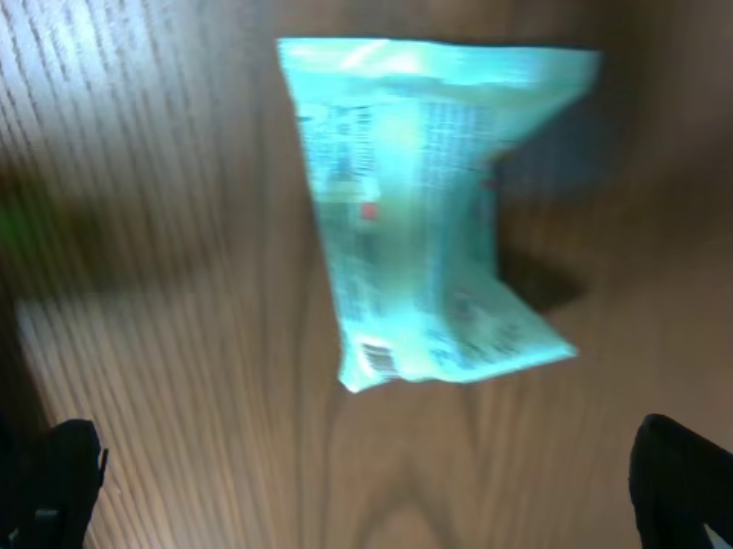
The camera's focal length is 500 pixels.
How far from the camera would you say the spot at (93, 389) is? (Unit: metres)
Approximately 0.198 metres.
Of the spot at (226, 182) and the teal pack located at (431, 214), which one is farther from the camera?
The spot at (226, 182), I'd say.
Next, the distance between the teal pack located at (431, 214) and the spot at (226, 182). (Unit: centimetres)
~7.4 centimetres
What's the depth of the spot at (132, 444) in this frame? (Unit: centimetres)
Around 21.3 centimetres.
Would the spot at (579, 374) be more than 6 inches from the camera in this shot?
yes
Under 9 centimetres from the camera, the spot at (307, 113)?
no
